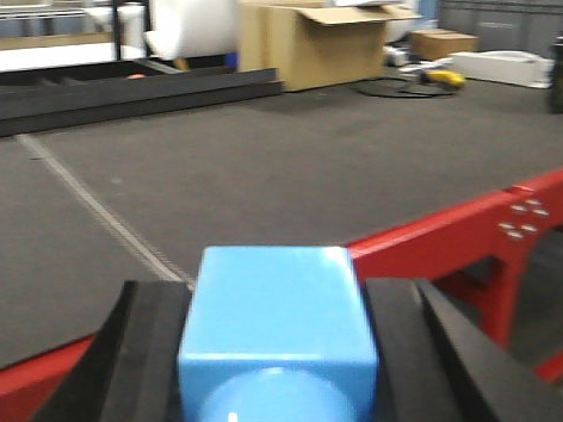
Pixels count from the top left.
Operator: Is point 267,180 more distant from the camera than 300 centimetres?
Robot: no
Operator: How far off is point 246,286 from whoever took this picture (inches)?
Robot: 4.2 inches
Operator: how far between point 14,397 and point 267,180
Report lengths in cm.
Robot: 56.3 centimetres
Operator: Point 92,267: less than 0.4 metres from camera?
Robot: no
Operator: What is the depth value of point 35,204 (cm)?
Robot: 97.3 centimetres
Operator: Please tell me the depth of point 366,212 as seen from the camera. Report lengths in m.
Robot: 0.931 metres
